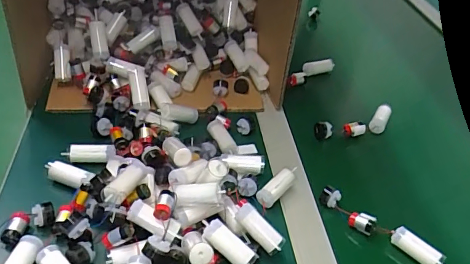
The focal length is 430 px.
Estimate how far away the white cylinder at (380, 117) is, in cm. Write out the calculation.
Endpoints: (388, 105), (372, 133)
Actual size ≈ 4.6 cm
Size in pixels = √((388 − 372)² + (133 − 105)²) = 32 px
Distance from the camera = focal length × actual size ÷ size in pixels = 430 × 4.6 ÷ 32 = 61.8 cm
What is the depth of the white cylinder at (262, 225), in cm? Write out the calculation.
Endpoints: (239, 207), (280, 250)
Actual size ≈ 5.8 cm
Size in pixels = √((280 − 239)² + (250 − 207)²) = 59 px
Distance from the camera = focal length × actual size ÷ size in pixels = 430 × 5.8 ÷ 59 = 42.3 cm
